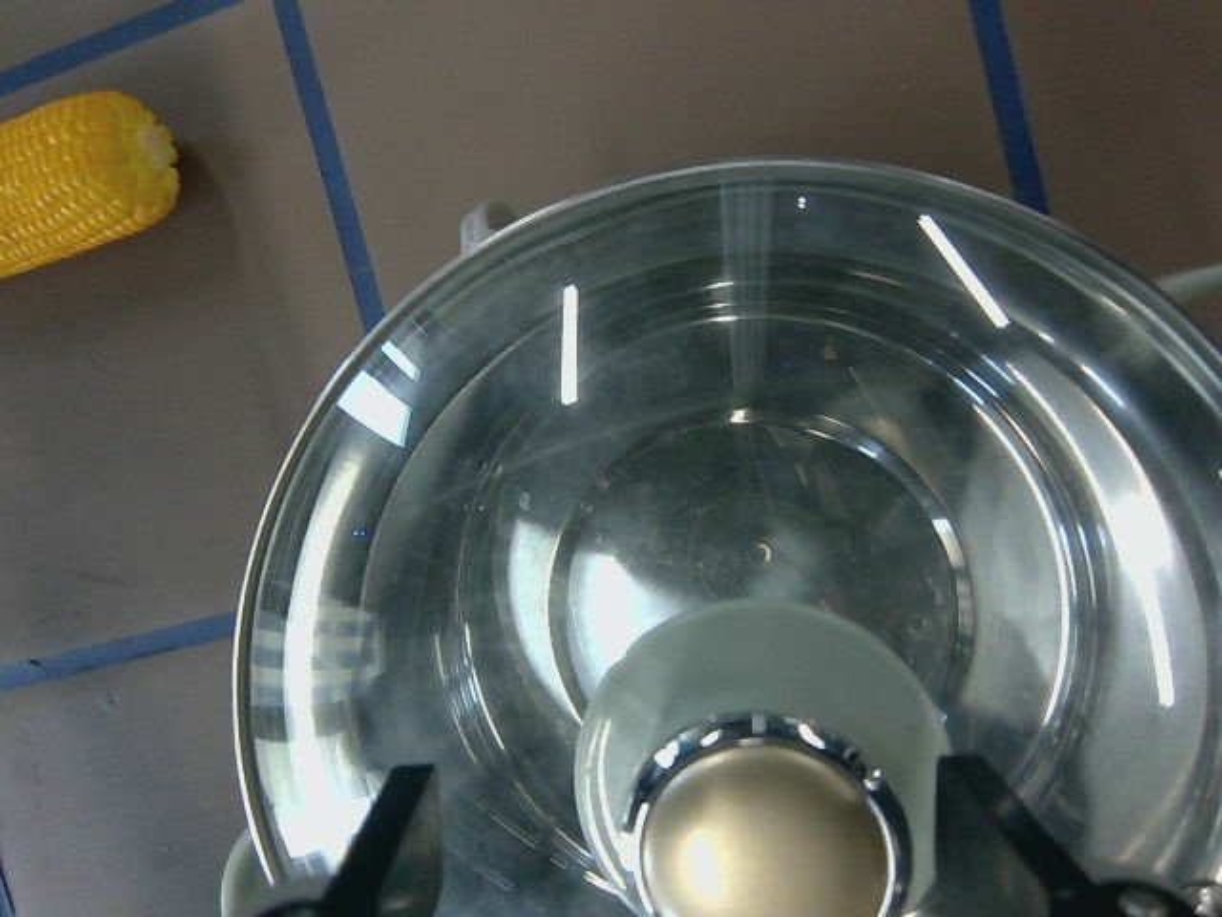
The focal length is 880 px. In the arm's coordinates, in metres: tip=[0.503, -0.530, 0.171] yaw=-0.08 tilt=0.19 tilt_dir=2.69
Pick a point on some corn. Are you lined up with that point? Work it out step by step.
Corn: at (86, 172)
Spot straight below the gripper: (682, 784)
Error right in the image ≈ -0.220 m
Error up in the image ≈ 0.157 m
Image right, in the arm's axes = (cos(yaw), sin(yaw)) = (cos(-0.08), sin(-0.08)) = (0.997, -0.080)
Image up, in the arm's axes = (-sin(yaw), cos(yaw)) = (0.080, 0.997)
Move = error right · image right + error up · image up = -0.220 · (0.997, -0.080) + 0.157 · (0.080, 0.997) = (-0.207, 0.174) m
Goal = tip + move = (0.503, -0.530) + (-0.207, 0.174) = (0.296, -0.356) m
Length of the move = √((-0.207)² + 0.174²) = 0.270 m
Lined up (within 0.02 m)? 0.270 ≥ 0.02, so no
